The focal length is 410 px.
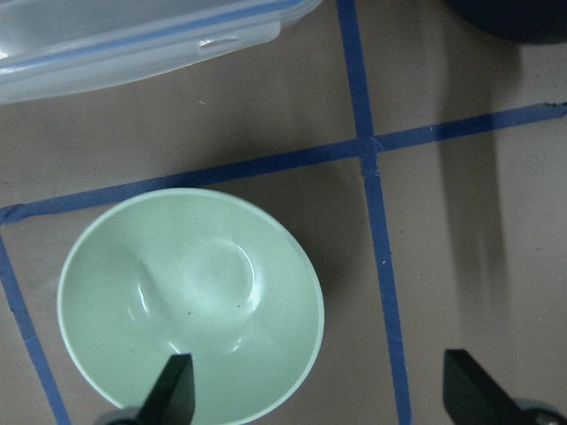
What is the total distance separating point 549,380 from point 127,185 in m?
0.306

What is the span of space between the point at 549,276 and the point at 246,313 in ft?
0.635

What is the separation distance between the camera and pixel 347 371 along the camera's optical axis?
0.279m

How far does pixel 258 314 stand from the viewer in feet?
0.846

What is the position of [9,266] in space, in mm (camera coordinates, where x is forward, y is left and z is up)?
(262, 176, -34)

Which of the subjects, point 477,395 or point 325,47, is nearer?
point 477,395

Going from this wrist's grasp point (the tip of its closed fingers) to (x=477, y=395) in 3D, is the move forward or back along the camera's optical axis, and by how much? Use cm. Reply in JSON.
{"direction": "back", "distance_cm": 4.1}

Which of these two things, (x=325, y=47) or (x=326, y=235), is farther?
(x=326, y=235)

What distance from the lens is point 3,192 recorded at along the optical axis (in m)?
0.250

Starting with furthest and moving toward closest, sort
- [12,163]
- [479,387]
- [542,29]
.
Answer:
1. [12,163]
2. [542,29]
3. [479,387]

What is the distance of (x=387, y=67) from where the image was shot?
0.231m

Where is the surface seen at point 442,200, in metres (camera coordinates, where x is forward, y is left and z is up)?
(0.249, -0.095, 0.007)

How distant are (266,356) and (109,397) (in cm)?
8.8

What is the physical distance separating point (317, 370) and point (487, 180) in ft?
0.538

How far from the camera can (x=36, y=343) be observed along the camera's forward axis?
0.276 m

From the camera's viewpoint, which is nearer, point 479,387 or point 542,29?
point 479,387

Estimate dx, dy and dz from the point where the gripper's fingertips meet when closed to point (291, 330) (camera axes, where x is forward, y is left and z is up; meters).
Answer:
(0.075, 0.009, -0.010)

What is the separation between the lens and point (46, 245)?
25.8cm

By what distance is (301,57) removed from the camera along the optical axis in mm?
230

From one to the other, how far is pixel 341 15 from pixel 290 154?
0.080 m

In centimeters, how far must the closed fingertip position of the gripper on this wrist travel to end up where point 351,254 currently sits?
10.7

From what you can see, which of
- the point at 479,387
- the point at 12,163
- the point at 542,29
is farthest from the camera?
the point at 12,163

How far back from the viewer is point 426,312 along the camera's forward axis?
267 millimetres

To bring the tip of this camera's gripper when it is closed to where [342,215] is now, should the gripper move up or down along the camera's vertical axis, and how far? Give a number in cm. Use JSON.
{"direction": "up", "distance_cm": 5.6}

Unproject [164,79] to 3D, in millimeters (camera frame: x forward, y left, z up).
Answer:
(233, 68, 75)

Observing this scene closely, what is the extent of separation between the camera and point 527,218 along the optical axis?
25.1 cm

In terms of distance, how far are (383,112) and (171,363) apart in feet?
0.572
